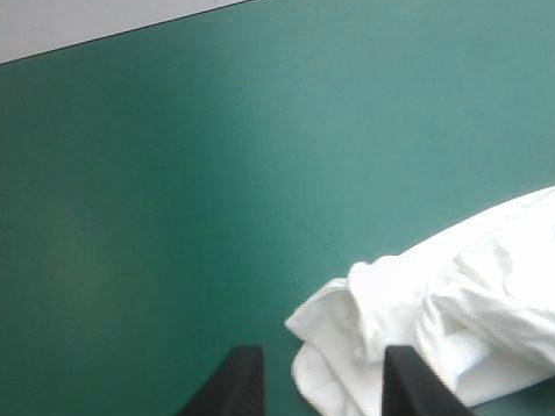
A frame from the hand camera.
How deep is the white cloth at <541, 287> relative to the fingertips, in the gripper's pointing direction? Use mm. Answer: 172
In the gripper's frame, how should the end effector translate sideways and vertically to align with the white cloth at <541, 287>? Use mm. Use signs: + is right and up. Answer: 116, -61
